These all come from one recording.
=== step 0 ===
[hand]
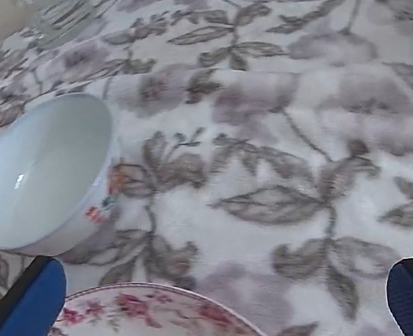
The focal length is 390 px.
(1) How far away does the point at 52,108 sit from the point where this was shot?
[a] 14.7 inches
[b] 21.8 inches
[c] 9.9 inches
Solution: c
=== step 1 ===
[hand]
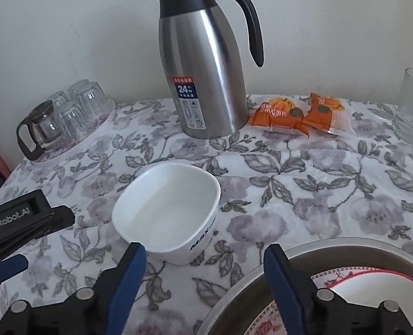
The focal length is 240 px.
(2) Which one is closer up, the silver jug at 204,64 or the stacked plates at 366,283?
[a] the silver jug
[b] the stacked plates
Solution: b
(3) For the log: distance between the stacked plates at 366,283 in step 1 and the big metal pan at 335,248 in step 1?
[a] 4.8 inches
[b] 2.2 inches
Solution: b
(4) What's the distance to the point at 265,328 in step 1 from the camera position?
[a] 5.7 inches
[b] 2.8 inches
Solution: a
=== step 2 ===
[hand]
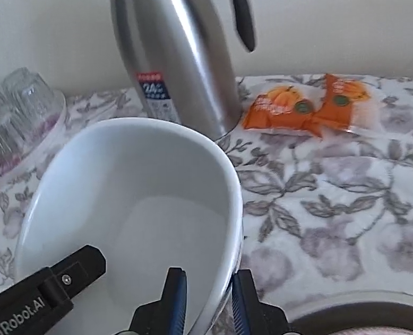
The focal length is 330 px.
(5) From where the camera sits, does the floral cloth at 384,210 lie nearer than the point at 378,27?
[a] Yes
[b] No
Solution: a
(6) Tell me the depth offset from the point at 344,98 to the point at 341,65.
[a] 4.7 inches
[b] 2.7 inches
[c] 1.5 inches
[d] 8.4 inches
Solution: a
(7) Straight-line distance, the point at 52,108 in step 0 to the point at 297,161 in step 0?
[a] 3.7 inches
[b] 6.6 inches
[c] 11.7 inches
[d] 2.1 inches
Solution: b
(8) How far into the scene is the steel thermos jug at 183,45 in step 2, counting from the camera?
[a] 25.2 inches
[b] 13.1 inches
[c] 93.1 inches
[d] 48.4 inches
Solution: b
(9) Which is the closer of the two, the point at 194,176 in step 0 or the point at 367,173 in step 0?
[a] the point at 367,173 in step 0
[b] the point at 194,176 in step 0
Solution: a
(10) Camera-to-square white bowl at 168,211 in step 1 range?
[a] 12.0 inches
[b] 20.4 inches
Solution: a
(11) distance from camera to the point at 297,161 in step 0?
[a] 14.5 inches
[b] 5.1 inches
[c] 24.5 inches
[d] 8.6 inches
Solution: d
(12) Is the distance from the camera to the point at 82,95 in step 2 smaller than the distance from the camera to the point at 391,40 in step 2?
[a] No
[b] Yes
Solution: a
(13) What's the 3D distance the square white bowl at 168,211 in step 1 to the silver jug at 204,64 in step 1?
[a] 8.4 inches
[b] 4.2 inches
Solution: a
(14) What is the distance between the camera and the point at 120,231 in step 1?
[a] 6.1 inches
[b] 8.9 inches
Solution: b
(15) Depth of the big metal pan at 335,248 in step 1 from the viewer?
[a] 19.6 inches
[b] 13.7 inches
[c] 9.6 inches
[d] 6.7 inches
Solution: d
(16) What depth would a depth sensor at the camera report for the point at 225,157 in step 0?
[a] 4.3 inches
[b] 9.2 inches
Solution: b
